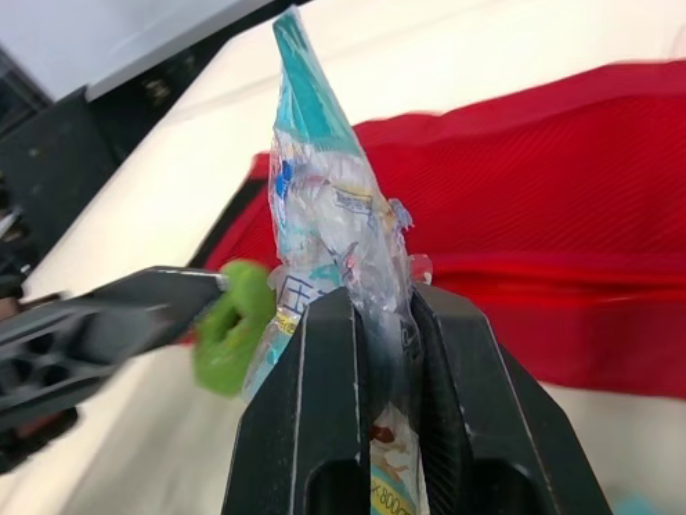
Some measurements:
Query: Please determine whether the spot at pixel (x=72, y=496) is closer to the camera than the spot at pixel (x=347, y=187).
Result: no
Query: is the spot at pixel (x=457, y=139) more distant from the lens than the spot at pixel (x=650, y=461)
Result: yes
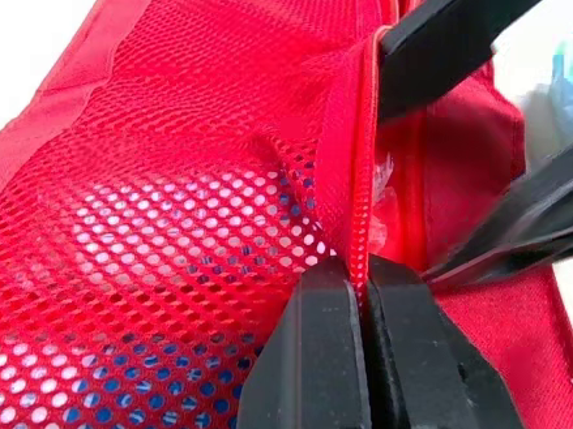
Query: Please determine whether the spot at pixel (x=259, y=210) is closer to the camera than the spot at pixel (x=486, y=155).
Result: yes
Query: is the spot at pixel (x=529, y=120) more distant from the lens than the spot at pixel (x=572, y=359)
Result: yes
